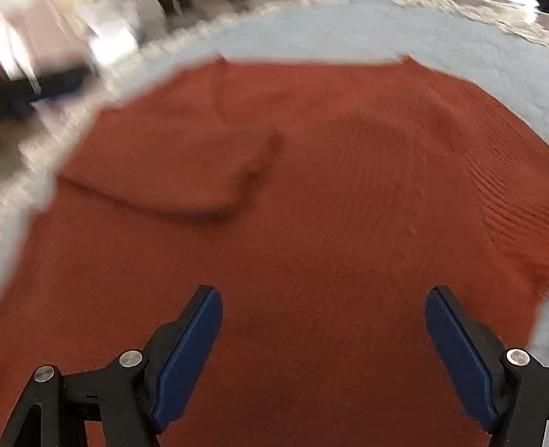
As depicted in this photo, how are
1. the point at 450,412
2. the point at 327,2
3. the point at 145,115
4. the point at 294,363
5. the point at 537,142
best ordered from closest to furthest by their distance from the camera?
1. the point at 450,412
2. the point at 294,363
3. the point at 537,142
4. the point at 145,115
5. the point at 327,2

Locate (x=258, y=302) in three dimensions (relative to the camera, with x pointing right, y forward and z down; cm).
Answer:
(-0.7, 13.4, 3.2)

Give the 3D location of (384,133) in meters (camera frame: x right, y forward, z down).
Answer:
(0.061, 0.175, -0.051)

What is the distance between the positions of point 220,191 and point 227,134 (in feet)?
0.179

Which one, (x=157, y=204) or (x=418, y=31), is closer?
(x=157, y=204)

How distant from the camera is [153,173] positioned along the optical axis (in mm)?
209

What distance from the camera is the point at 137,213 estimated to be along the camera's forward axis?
0.188 m

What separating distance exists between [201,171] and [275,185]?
0.053 meters

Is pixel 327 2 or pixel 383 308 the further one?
pixel 327 2

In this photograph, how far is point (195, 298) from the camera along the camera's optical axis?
10.1 cm

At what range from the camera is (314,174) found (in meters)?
0.170

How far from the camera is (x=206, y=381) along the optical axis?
0.388 feet

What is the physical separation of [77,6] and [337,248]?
2.252 ft

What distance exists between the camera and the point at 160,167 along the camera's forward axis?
21.1 centimetres

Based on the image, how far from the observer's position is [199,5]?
0.711 metres

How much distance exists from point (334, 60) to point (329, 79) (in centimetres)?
4.2

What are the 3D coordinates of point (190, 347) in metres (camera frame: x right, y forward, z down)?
(-0.024, 0.086, 0.034)

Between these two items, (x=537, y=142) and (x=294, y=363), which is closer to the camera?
(x=294, y=363)

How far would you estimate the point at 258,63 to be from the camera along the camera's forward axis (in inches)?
10.89

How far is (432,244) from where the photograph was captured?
0.416ft

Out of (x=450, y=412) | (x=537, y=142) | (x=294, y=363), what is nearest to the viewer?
(x=450, y=412)

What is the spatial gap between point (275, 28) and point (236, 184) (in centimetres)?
26.1

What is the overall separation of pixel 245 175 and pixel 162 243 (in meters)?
0.060
